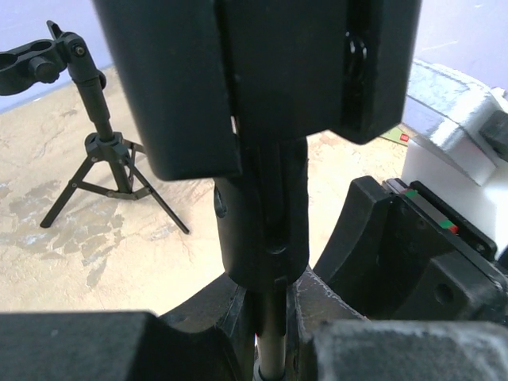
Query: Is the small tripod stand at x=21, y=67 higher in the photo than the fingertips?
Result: yes
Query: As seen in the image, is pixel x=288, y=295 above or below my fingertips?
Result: below
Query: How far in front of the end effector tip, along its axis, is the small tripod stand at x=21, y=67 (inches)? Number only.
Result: 6.0
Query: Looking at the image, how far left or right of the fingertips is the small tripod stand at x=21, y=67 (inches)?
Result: 7.4 left
